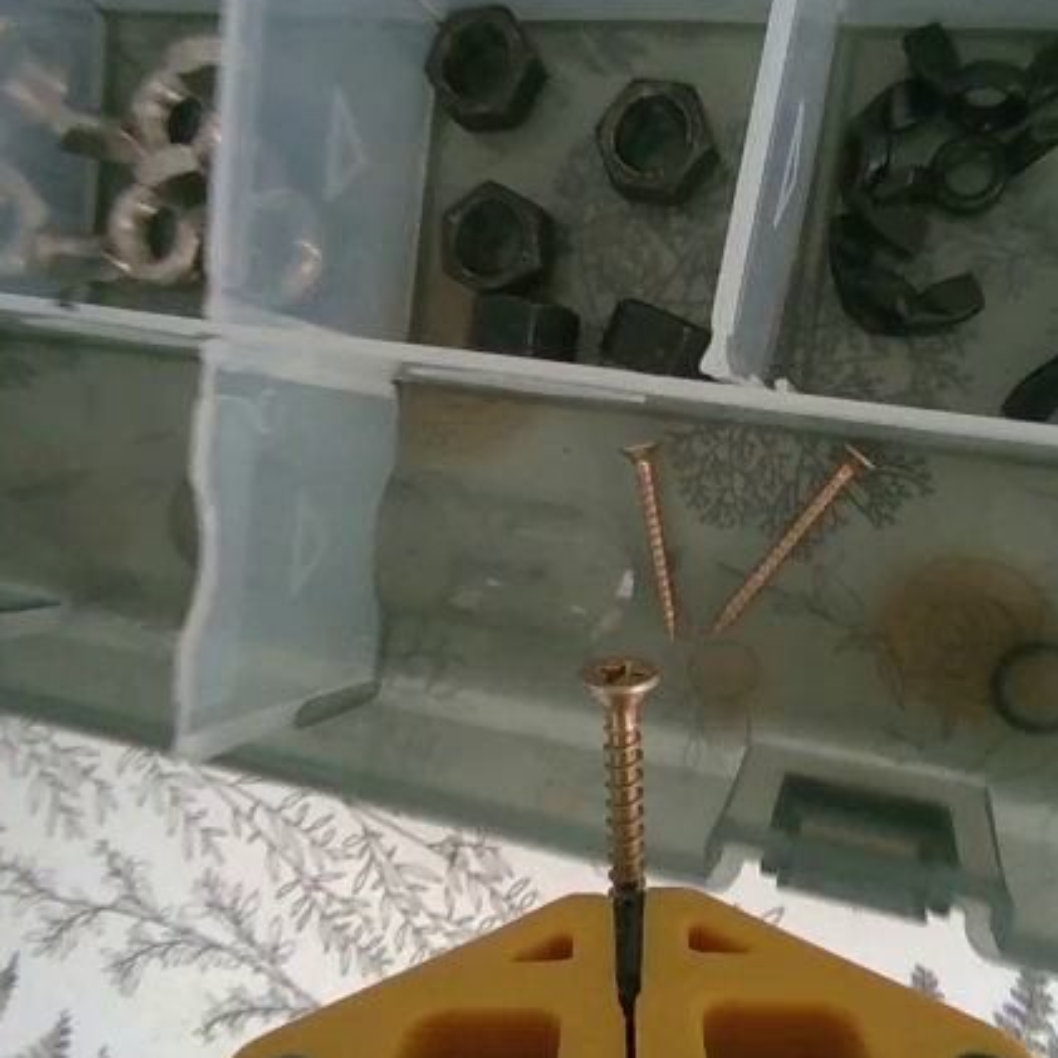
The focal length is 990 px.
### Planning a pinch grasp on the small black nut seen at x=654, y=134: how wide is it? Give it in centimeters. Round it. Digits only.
2

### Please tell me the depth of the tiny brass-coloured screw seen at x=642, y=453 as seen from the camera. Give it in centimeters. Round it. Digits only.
18

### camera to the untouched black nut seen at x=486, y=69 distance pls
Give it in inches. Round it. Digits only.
7

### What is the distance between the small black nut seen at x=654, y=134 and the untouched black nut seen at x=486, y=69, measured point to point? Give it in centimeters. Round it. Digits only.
3

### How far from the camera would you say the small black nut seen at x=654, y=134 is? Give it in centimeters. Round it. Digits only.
16

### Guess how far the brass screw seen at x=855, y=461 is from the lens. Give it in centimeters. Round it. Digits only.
17

